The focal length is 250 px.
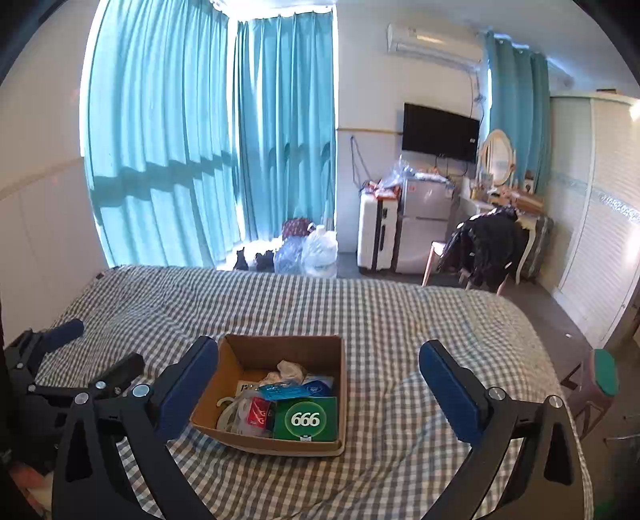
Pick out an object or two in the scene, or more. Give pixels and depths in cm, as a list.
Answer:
- blue packet (284, 390): 35.3 cm
- checked bed (400, 320): 56.5 cm
- green pack (308, 418): 30.6 cm
- crumpled white cloth (288, 370): 41.7 cm
- red carton (260, 412): 33.0 cm

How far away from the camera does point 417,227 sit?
5.947 ft

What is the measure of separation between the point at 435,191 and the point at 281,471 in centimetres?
191.2

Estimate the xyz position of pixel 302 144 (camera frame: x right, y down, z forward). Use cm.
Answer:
(-16.1, -114.5, 206.1)

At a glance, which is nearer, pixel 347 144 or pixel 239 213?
pixel 347 144

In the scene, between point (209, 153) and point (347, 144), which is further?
point (347, 144)

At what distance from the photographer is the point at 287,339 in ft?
1.34

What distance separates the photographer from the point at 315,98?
1799 mm

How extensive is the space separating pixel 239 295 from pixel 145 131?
1087 millimetres

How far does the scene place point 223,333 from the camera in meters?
0.55

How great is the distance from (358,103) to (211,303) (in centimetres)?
195.2

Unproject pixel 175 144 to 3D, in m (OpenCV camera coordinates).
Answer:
(-0.864, -0.752, 1.159)

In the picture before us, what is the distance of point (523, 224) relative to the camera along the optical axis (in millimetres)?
1566

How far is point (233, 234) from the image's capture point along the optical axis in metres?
2.21

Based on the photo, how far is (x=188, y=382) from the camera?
7.4cm

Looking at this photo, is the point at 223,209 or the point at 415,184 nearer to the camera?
the point at 415,184

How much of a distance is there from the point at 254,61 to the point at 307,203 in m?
1.54

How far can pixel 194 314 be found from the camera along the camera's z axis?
0.59 meters
